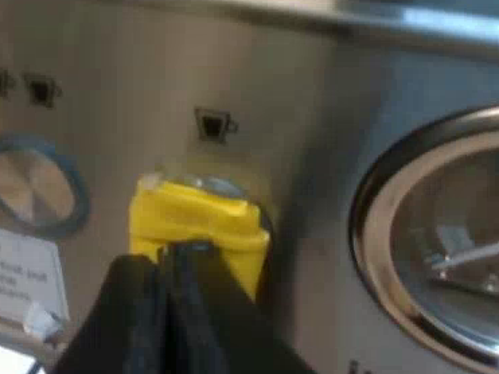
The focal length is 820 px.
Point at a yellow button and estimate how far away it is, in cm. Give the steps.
Location: (198, 214)
Opposite edges: (130, 199), (267, 252)
Size in the image = √((267 − 130)² + (252 − 199)²) = 147 px
True size ≈ 2.3 cm
Depth = focal length × true size / size in the image = 820 × 2.3 / 147 = 12.8 cm
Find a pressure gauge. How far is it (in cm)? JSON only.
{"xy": [480, 238], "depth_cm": 12.0}
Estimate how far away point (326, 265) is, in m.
0.131
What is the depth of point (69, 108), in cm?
13.0
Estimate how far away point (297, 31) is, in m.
0.110
